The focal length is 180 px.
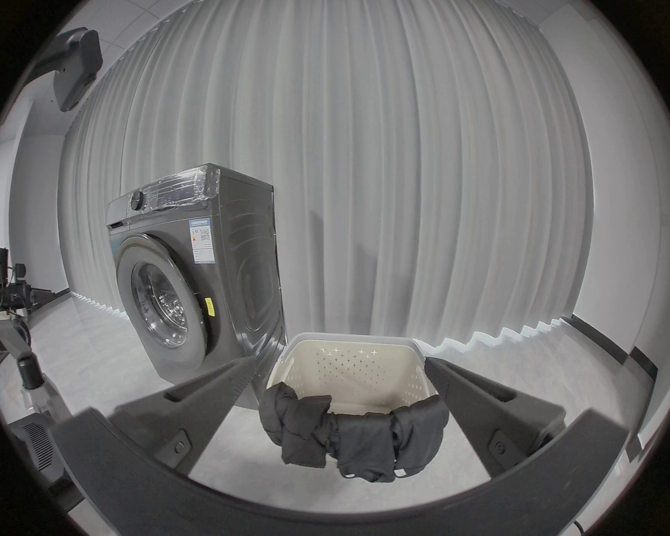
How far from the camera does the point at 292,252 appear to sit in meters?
0.82

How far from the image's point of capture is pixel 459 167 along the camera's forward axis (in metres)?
0.65

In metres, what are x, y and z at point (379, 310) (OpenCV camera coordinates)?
(0.212, 0.202, 0.840)

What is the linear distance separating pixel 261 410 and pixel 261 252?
0.50 meters

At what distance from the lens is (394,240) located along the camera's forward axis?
0.79m

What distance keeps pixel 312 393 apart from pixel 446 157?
1.12m

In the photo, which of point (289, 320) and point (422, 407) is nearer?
point (422, 407)

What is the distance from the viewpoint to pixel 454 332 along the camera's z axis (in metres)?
0.91

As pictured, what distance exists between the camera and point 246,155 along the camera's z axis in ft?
2.36

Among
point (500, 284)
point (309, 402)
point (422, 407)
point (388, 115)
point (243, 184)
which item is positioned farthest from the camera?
point (500, 284)

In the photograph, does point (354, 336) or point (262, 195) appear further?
point (262, 195)

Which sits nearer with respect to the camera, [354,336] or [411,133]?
[354,336]

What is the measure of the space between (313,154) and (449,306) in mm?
967

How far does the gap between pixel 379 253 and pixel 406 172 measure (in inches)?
14.79

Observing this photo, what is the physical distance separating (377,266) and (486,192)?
0.65 m

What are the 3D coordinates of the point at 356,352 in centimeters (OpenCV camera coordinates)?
(6.8, 26.7, 54.2)

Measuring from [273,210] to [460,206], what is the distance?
0.82m

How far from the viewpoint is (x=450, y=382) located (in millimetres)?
73

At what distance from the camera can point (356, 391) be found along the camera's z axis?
1.936 ft

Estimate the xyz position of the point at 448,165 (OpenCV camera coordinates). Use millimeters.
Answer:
(506, -456, 665)

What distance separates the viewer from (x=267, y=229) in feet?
2.27

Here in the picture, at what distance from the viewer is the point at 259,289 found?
625mm

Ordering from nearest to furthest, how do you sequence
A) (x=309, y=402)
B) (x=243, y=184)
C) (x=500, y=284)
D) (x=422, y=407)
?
1. (x=422, y=407)
2. (x=309, y=402)
3. (x=243, y=184)
4. (x=500, y=284)
